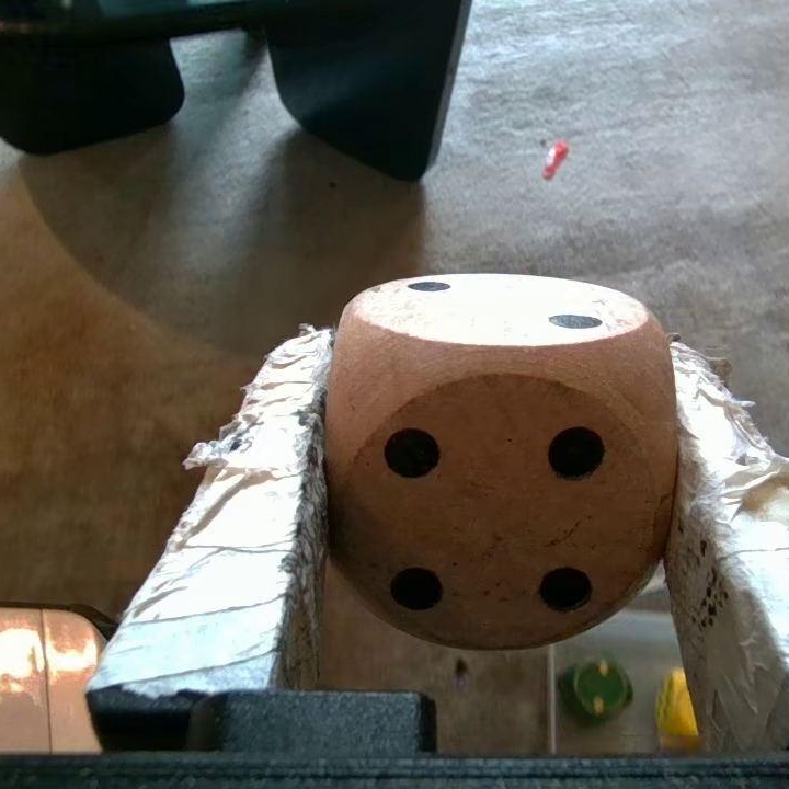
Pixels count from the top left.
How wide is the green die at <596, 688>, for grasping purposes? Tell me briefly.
Close to 2.3 inches.
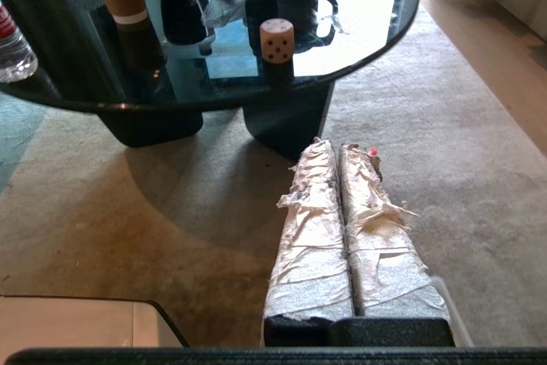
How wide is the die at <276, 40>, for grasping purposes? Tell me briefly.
Close to 2.0 inches.
